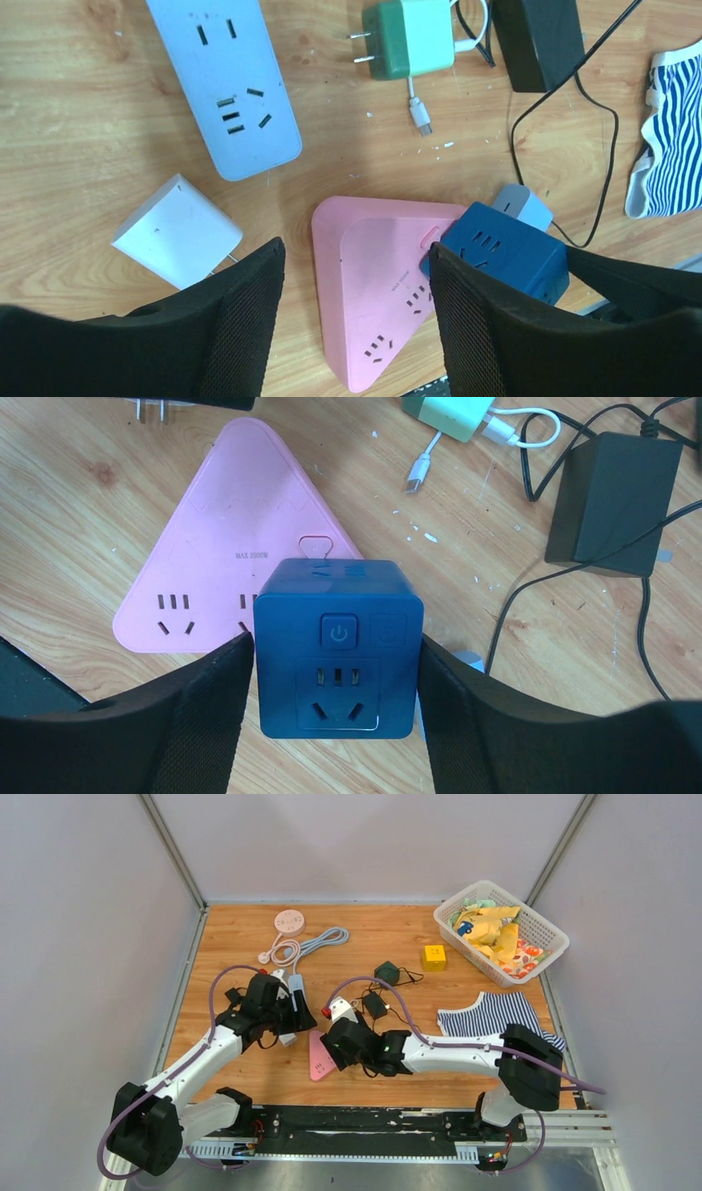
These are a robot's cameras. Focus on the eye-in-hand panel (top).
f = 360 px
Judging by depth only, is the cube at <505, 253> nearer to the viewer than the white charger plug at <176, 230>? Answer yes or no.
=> no
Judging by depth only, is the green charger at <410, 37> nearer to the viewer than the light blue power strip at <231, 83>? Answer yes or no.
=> no
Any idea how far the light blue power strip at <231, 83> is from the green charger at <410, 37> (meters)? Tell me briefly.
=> Straight-line distance, the light blue power strip at <231, 83> to the green charger at <410, 37>: 0.098 meters.
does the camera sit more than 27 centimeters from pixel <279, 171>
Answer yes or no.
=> no
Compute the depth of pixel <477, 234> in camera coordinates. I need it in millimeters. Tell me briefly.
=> Relative to the camera, pixel <477, 234> sits at a depth of 215 millimeters.
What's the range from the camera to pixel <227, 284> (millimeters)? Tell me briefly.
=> Pixel <227, 284> lies at roughly 97 millimeters from the camera.
